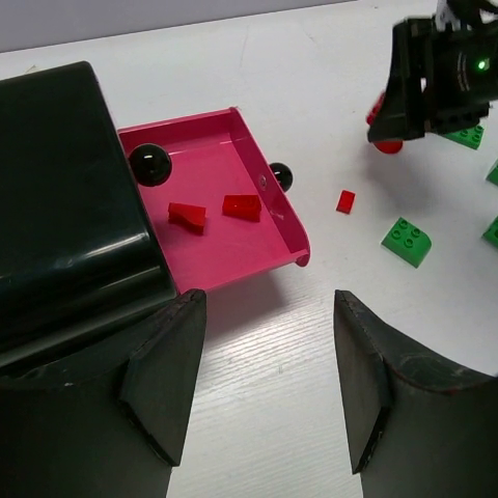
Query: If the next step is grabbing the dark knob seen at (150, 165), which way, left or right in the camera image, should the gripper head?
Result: Left.
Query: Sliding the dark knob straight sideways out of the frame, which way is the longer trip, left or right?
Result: Right.
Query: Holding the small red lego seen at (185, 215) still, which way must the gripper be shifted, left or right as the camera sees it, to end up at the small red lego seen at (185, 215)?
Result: Left.
